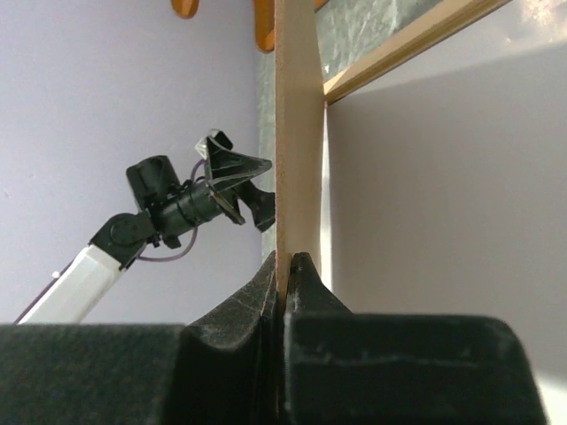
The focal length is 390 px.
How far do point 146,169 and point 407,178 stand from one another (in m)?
0.383

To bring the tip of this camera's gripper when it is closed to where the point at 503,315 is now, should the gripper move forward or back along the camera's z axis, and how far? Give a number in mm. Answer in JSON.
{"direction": "forward", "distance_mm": 118}

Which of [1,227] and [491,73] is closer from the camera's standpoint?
[491,73]

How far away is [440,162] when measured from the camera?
1.044 ft

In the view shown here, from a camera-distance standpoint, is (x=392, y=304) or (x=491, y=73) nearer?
(x=491, y=73)

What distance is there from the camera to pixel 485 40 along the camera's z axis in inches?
10.57

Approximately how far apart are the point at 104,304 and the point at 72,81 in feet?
1.369

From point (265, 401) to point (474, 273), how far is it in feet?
0.893

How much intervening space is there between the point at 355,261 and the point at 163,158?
0.329m

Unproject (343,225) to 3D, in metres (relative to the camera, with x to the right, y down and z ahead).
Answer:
(0.077, 0.016, 0.487)

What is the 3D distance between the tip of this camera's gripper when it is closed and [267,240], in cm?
65.1

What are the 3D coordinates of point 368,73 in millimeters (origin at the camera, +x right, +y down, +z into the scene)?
(90, -147, 401)

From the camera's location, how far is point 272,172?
750 mm

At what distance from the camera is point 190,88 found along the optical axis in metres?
0.776

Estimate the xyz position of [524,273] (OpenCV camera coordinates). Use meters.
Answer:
(0.163, 0.041, 0.249)

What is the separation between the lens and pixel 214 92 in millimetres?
792

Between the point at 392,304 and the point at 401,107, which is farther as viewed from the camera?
the point at 392,304

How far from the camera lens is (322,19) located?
0.508 m

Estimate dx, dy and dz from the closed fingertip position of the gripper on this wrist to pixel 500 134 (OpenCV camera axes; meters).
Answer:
(0.150, -0.073, 0.112)

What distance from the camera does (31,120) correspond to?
0.693m

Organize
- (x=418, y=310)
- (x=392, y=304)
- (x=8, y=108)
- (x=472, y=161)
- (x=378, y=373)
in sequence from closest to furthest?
(x=378, y=373) → (x=472, y=161) → (x=418, y=310) → (x=392, y=304) → (x=8, y=108)

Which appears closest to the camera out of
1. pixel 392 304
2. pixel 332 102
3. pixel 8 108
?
pixel 392 304

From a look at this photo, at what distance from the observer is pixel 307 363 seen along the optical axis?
0.031 metres

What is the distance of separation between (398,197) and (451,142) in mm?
86

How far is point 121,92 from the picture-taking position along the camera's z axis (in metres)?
0.737

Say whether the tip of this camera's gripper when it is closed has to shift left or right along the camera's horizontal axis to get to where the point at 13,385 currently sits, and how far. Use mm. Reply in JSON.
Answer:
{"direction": "left", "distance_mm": 25}

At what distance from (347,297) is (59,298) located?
361 millimetres
